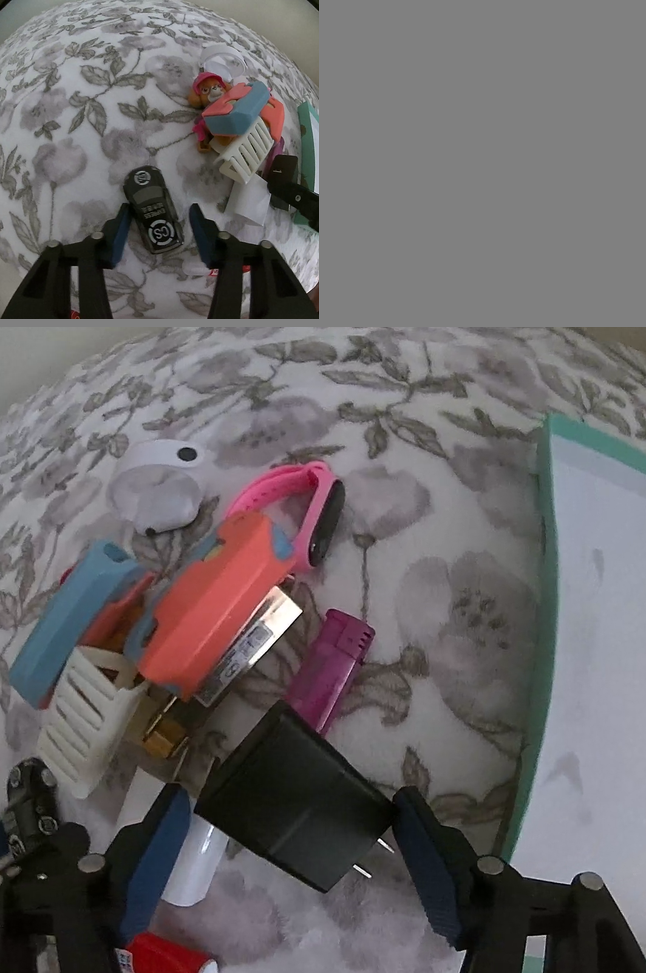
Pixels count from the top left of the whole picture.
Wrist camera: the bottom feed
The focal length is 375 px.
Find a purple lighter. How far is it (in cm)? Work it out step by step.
Position in the image: (332, 664)
Edges: (305, 658), (349, 681)
Apparent size = √((349 − 305)² + (681 − 658)²) = 50 px
Real size ≈ 1.9 cm
Depth = focal length × real size ÷ apparent size = 375 × 1.9 ÷ 50 = 14.2 cm
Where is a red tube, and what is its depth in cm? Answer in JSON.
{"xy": [171, 962], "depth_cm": 12.2}
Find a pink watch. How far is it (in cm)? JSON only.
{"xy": [281, 488], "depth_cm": 16.1}
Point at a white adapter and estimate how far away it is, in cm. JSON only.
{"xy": [195, 865], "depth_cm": 12.3}
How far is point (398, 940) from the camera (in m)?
0.12
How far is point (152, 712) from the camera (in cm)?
14.0
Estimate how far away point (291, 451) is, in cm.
17.5
